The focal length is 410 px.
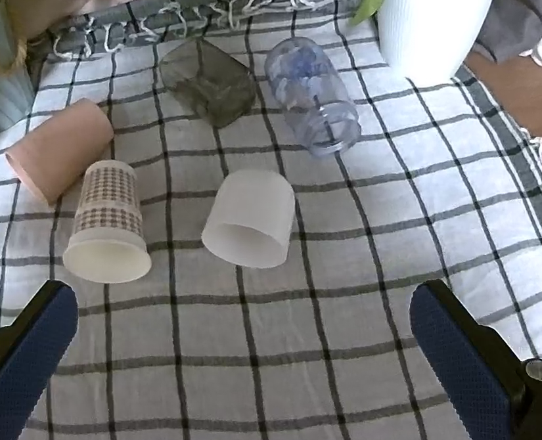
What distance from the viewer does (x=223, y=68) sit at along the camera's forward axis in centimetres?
40.7

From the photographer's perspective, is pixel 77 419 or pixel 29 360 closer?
pixel 29 360

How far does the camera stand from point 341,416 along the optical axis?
0.285m

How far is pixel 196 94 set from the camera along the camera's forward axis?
0.418 meters

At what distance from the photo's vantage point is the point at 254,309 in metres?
0.332

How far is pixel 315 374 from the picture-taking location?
303 mm

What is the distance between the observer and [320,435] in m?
0.278

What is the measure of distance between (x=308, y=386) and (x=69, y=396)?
0.200 meters

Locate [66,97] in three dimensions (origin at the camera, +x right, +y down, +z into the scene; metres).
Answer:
(-0.274, -0.158, 0.473)

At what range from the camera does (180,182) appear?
0.397 metres

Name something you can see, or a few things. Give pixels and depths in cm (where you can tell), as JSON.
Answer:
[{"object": "pink cup", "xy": [62, 148], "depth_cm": 36.2}, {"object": "white cup", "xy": [251, 219], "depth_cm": 30.0}, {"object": "dark glass", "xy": [211, 83]}, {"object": "clear bluish cup", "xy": [313, 97]}, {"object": "white plant pot", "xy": [434, 16], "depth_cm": 35.7}, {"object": "patterned paper cup", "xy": [110, 219], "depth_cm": 30.6}]

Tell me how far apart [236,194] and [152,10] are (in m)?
0.358

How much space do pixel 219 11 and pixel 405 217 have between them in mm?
369

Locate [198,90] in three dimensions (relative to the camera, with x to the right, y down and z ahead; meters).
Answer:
(-0.076, -0.135, 0.406)

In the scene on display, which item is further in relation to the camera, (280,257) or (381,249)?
(381,249)

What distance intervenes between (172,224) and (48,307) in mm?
287

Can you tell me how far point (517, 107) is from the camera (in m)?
0.434

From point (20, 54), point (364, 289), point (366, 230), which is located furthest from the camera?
point (20, 54)
